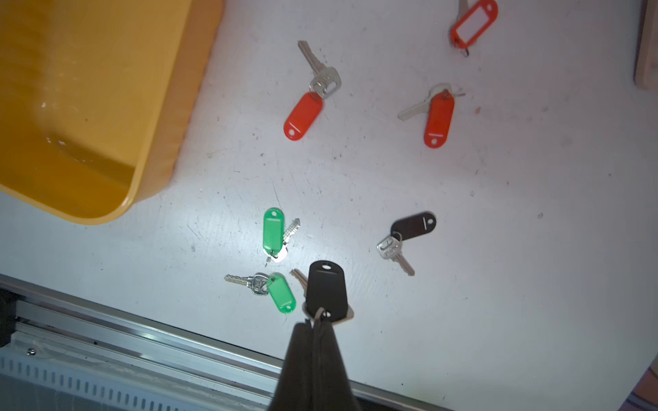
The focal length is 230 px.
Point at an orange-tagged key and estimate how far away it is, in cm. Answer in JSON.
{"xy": [305, 113], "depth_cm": 22.9}
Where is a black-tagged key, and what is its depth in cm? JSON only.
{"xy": [419, 224], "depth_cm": 25.2}
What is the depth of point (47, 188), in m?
0.209
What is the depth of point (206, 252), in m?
0.265
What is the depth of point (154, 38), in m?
0.220
